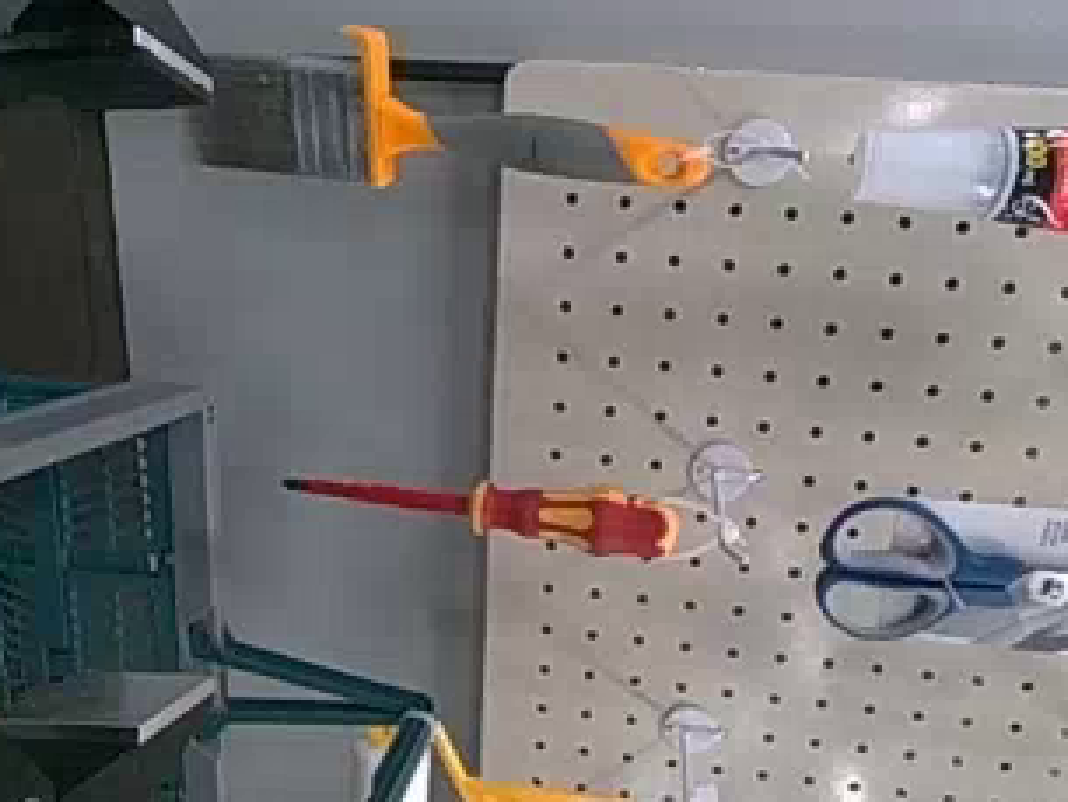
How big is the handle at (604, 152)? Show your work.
Actual size ~ 12.8 cm
Edges: (430, 128), (708, 167)
Size in pixels = sqrt((708 - 430)**2 + (167 - 128)**2) = 281 px
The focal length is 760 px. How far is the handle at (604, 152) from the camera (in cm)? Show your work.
Depth = focal length * actual size / size in pixels = 760 * 12.8 / 281 = 34.6 cm
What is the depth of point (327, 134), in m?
0.336
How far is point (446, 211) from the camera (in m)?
0.442
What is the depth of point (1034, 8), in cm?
39.5
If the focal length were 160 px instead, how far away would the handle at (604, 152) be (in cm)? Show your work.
Depth = focal length * actual size / size in pixels = 160 * 12.8 / 281 = 7.3 cm
